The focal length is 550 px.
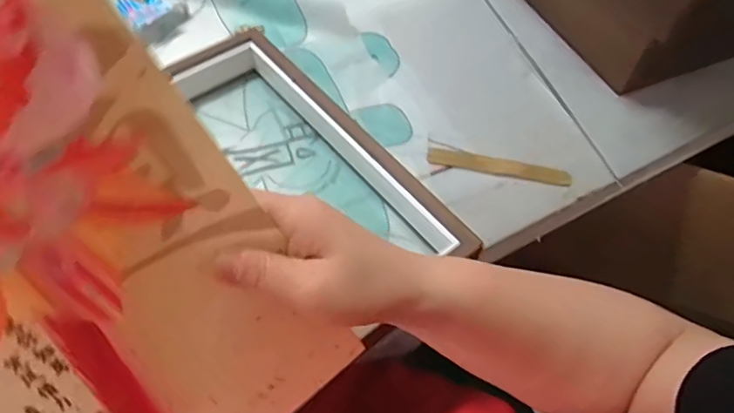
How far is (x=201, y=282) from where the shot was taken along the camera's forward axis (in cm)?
28.1

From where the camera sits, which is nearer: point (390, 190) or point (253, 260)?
point (253, 260)

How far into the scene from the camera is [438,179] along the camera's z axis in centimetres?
55.5

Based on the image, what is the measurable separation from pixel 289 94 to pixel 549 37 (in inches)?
13.65

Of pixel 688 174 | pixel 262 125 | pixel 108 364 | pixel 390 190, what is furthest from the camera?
pixel 688 174

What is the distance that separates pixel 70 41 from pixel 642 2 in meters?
0.554

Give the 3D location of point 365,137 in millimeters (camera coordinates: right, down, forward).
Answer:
(-1, -66, 523)

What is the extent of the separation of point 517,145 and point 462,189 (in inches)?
4.64

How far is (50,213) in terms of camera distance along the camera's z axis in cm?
22.5

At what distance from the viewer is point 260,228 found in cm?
27.6

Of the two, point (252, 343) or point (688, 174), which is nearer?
point (252, 343)

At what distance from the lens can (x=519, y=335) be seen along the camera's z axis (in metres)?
0.338

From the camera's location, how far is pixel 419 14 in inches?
27.70

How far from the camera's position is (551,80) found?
63.8 centimetres

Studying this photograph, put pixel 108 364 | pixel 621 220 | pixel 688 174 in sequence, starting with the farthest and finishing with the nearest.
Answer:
pixel 621 220, pixel 688 174, pixel 108 364

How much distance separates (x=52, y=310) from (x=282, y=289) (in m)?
0.102

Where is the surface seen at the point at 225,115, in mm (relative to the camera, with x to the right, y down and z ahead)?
(-151, -97, 589)

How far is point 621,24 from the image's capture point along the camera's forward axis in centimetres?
59.7

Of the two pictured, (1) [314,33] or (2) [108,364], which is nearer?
(2) [108,364]

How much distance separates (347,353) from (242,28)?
46.3 centimetres

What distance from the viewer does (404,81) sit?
63.0 centimetres

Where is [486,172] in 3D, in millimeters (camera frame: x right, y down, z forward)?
(122, -34, 560)

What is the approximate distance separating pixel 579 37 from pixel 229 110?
42.2cm
